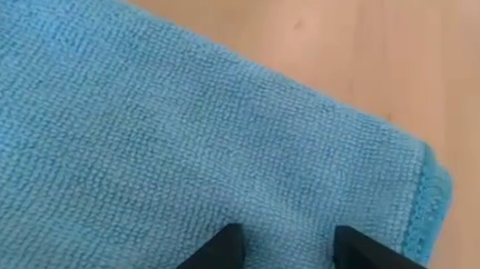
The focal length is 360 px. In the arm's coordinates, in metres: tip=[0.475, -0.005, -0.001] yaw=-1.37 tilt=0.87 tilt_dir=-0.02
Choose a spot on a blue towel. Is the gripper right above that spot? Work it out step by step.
Blue towel: at (98, 138)
Spot straight below the gripper: (281, 253)
Offset right in the picture ≈ -0.059 m
Offset up in the picture ≈ 0.032 m
Picture right, in the arm's axes = (cos(yaw), sin(yaw)) = (cos(-1.37), sin(-1.37)) = (0.199, -0.980)
Picture up, in the arm's axes = (-sin(yaw), cos(yaw)) = (0.980, 0.199)
Move = offset right × picture right + offset up × picture up = -0.059 × (0.199, -0.980) + 0.032 × (0.980, 0.199) = (0.020, 0.064) m
Target = tip + move = (0.475, -0.005) + (0.020, 0.064) = (0.495, 0.059) m
Length of the move = √(0.020² + 0.064²) = 0.067 m
Lined up (within 0.02 m)? 0.067 ≥ 0.02, so no
